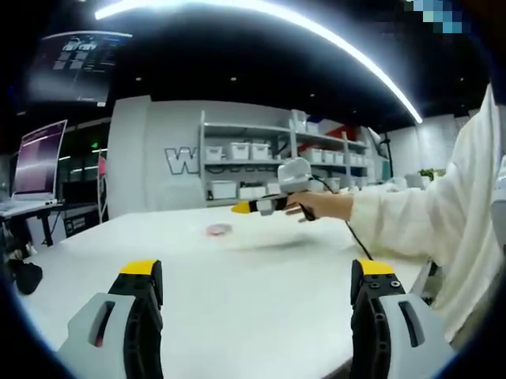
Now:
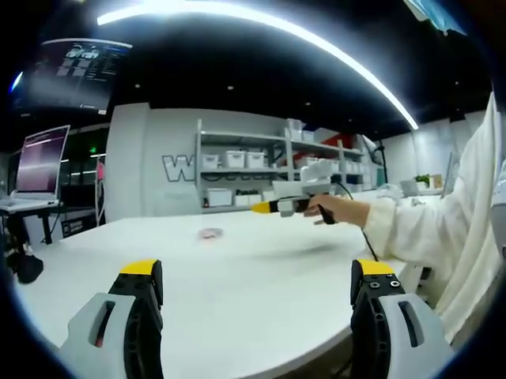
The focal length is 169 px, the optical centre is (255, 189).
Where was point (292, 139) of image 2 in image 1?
[296, 130]
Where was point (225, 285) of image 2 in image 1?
[241, 290]
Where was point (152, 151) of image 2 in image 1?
[154, 144]
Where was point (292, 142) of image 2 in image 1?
[297, 133]
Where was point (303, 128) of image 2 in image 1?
[308, 119]
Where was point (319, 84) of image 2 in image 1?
[324, 75]
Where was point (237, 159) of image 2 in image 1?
[241, 150]
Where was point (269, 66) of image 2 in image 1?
[273, 57]
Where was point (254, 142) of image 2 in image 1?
[259, 133]
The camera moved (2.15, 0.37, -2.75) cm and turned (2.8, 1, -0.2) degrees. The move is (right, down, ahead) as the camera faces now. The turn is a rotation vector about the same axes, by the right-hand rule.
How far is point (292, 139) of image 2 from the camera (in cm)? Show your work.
Match in image 1: (296, 130)
Lens distortion: small
Without the rotation = (296, 130) rotated by (-2.8, -1, 0.2) degrees = (292, 139)
Parallax in x = 292 − 292 = 0 px, too small to triangulate
Depth ≈ 302.8 cm
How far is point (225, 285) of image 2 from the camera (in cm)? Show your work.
Match in image 1: (241, 290)
Lens distortion: too large to triangulate
Depth ≈ 22.2 cm
